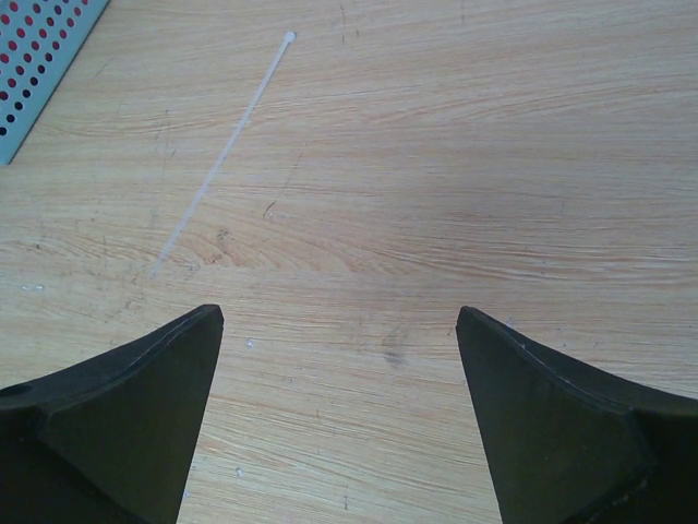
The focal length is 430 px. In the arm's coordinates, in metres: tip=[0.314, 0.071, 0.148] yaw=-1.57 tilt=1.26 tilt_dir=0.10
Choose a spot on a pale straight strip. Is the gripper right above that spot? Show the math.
Pale straight strip: at (289, 37)
Spot straight below the gripper: (414, 363)
Offset right in the image: about -0.096 m
Offset up in the image: about 0.288 m
Image right, in the arm's axes = (cos(yaw), sin(yaw)) = (cos(-1.57), sin(-1.57)) = (0.001, -1.000)
Image up, in the arm's axes = (-sin(yaw), cos(yaw)) = (1.000, 0.001)
Move = offset right * image right + offset up * image up = -0.096 * (0.001, -1.000) + 0.288 * (1.000, 0.001) = (0.288, 0.096) m
New position = tip + move = (0.314, 0.071) + (0.288, 0.096) = (0.602, 0.167) m
Distance to move = sqrt(0.288^2 + 0.096^2) = 0.304 m
Lined up (within 0.02 m)? 0.304 >= 0.02, so no
